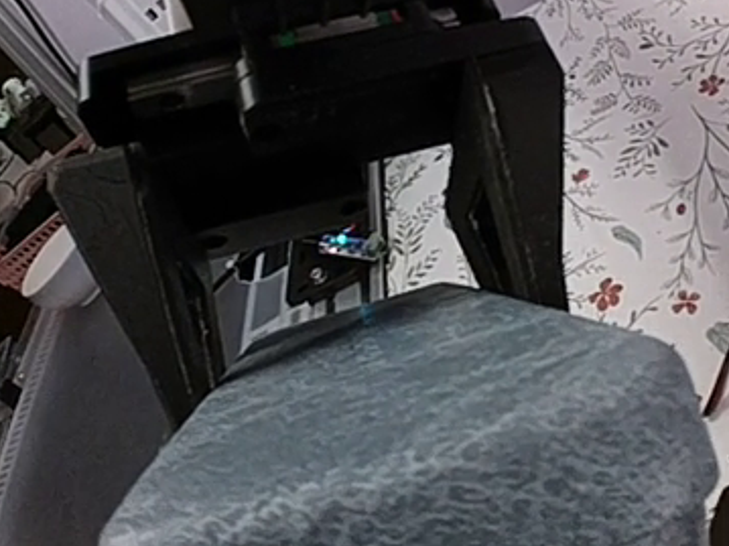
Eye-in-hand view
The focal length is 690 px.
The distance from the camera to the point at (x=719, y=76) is 39 centimetres.
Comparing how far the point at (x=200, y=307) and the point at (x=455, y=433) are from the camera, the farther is the point at (x=200, y=307).
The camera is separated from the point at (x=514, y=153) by 14 centimetres.
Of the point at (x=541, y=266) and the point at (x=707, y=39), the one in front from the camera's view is the point at (x=541, y=266).
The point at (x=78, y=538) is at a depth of 50 centimetres.
